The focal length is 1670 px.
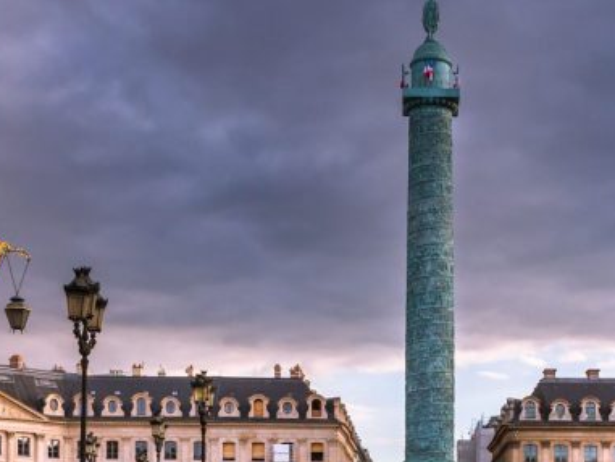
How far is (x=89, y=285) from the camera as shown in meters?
32.4

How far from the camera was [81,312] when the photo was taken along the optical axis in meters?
32.3

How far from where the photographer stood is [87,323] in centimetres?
3287

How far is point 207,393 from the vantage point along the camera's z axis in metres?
47.6
